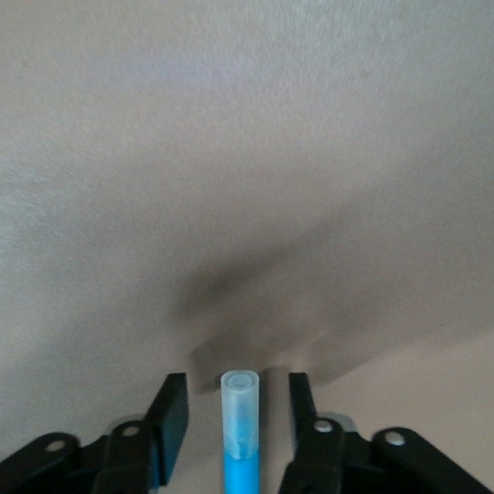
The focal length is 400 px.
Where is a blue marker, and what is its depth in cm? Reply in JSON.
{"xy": [240, 437], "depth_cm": 15.6}
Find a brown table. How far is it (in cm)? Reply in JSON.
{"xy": [261, 154], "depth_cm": 13.8}
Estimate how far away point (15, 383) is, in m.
0.160
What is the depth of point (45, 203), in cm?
13.9
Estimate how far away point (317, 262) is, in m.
0.152
